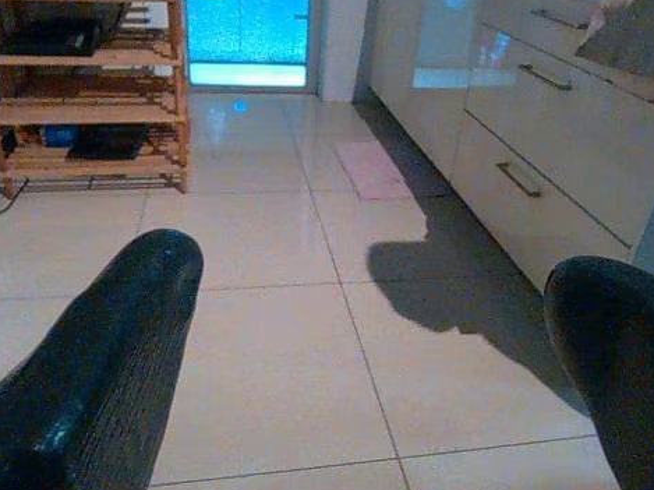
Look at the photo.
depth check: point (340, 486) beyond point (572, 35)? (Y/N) N
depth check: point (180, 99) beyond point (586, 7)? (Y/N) Y
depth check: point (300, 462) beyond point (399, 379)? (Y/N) N
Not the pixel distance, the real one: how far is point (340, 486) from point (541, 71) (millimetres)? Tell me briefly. Somewhere around 918 millimeters.
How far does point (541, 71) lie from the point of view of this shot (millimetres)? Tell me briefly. 1206 millimeters or so.
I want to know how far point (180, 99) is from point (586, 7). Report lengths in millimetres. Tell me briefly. ~1026 millimeters
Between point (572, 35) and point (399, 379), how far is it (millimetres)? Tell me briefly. It comes to 751 millimeters.
